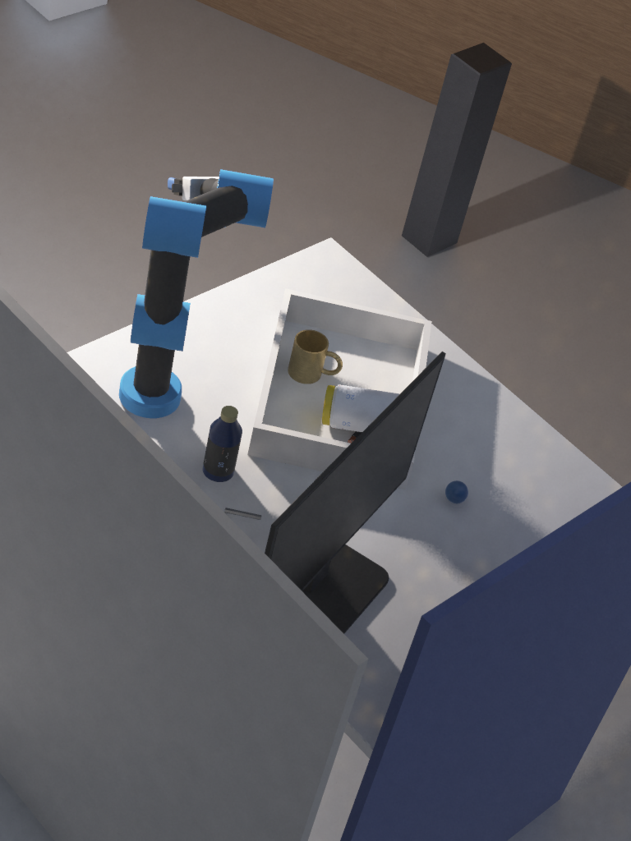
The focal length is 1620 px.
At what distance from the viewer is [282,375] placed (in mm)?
3167

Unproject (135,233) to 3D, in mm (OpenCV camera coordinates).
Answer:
(-533, -555, 4818)

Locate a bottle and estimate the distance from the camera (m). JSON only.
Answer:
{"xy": [223, 446], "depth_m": 2.881}

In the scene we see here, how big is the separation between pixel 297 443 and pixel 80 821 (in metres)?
0.917

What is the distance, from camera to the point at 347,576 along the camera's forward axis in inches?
111.51

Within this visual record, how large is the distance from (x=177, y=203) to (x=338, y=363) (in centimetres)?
54.0

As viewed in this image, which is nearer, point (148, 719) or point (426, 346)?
point (148, 719)

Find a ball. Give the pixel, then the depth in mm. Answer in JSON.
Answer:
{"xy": [456, 492], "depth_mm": 2984}

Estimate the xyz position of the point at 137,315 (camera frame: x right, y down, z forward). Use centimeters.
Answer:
(-31.6, -18.6, 288.4)

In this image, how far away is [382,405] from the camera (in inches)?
118.99

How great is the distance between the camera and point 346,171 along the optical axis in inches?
205.43

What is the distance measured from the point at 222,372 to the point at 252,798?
2.884ft

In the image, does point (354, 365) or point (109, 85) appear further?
point (109, 85)

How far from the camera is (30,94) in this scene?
5207 millimetres

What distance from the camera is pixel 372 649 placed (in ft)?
9.004

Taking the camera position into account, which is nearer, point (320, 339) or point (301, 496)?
point (301, 496)

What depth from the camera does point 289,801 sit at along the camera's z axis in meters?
2.538

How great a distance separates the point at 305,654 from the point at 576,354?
2635mm

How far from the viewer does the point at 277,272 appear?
11.112 ft
